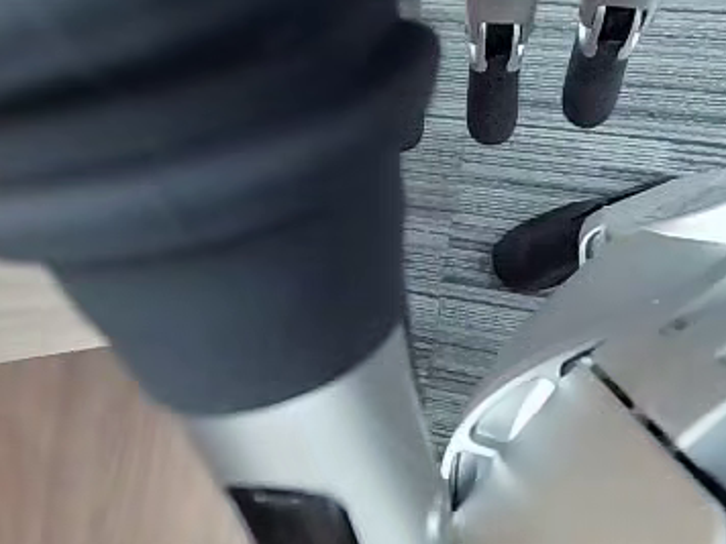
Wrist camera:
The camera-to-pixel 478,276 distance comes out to 579 millimeters.
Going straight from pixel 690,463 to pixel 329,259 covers 58 millimeters.
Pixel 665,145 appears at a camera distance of 532 millimeters.
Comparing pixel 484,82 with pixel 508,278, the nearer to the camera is pixel 484,82.
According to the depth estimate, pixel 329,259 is 55 millimeters from the camera.
